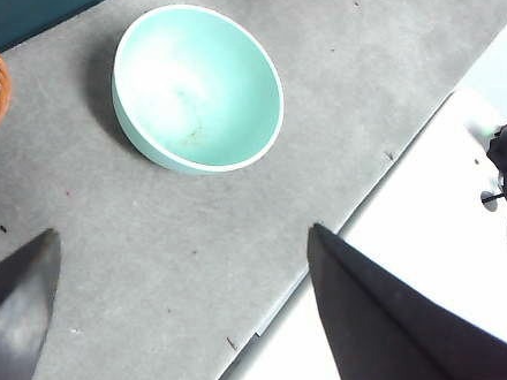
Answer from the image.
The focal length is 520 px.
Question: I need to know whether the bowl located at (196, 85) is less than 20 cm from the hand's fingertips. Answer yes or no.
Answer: No.

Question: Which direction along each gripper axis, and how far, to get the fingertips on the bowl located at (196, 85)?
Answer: Right: 0.7 cm, down: 5.0 cm and forward: 28.5 cm.

